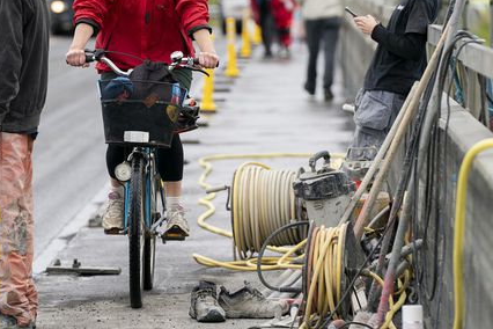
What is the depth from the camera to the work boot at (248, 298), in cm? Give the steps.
Opposite edges: (218, 301), (284, 301)
Real size parallel to the image plane ≈ 30.9 cm
Apparent size = 284 − 218 = 66 px
Focal length ≈ 2310 px
Distance = focal length × real size / apparent size = 2310 × 30.9 / 66 = 1081.5 cm
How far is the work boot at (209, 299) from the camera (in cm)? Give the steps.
Opposite edges: (208, 280), (208, 323)
Real size parallel to the image plane ≈ 19.9 cm
Apparent size = 323 − 280 = 43 px
Distance = focal length × real size / apparent size = 2310 × 19.9 / 43 = 1069.0 cm
